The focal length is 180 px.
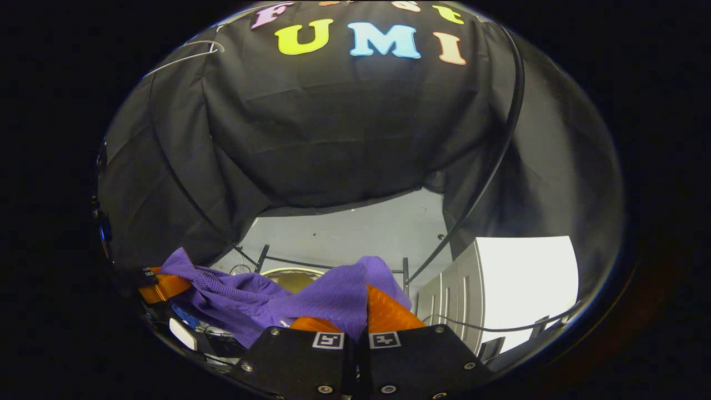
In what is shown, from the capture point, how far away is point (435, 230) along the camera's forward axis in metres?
1.07

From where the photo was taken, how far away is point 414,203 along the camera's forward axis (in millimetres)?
1255

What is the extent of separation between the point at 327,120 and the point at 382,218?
75.5 cm

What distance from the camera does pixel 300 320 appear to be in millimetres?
85

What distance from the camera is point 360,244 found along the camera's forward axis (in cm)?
100.3

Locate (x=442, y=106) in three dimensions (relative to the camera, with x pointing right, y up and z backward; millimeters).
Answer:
(505, 648, -796)

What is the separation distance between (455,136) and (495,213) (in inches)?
23.81

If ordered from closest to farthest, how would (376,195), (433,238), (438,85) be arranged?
(438,85)
(433,238)
(376,195)

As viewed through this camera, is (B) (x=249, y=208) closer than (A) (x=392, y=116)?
No

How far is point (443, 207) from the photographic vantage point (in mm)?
1222

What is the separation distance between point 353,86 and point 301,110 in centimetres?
30.5

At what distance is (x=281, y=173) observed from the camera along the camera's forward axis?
102.1 centimetres

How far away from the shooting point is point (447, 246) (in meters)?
0.98

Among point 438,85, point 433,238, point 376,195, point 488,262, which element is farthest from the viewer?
point 376,195

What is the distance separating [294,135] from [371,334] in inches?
39.68

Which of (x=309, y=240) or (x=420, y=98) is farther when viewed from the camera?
(x=309, y=240)

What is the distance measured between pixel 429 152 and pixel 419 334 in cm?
117.1

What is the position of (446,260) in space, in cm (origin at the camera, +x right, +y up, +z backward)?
(54.0, -37.9, -91.1)

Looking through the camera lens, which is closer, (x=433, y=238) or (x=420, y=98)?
(x=420, y=98)

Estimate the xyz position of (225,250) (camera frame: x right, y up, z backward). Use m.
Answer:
(-0.831, -0.332, -0.868)

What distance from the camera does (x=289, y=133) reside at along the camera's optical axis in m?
0.85

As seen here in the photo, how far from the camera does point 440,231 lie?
106.7cm

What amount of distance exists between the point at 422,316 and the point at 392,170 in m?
0.96
